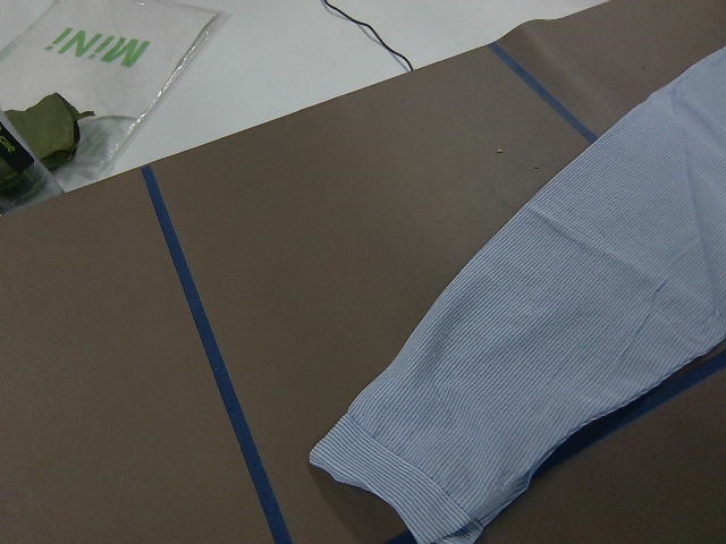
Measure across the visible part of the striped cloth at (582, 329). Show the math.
True size ≈ 16.3 cm
Opposite edges: (499, 233), (639, 395)
Size in the image = √((639 - 499)² + (395 - 233)²) = 214 px
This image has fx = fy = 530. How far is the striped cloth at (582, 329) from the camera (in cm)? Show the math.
Depth = focal length × true size / size in the image = 530 × 16.3 / 214 = 40.4 cm
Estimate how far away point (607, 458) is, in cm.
35.3
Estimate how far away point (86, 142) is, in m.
0.675
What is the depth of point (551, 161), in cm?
49.9
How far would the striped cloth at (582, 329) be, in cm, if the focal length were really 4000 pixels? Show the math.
Depth = focal length × true size / size in the image = 4000 × 16.3 / 214 = 304.7 cm
